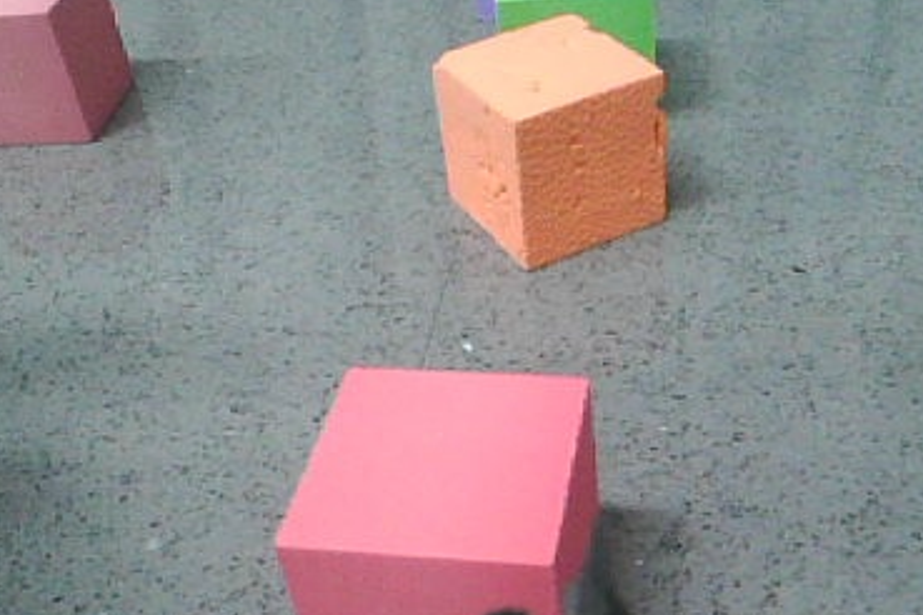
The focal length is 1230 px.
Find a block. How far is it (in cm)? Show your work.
Location: (446, 503)
Opposite edges: (278, 537), (586, 548)
Size in the image = √((586 - 278)² + (548 - 537)²) = 308 px
Actual size ≈ 7.1 cm
Distance = focal length · actual size / size in the image = 1230 · 7.1 / 308 = 28.4 cm
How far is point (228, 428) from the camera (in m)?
0.388
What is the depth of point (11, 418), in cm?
40.0
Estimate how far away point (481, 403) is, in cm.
29.6
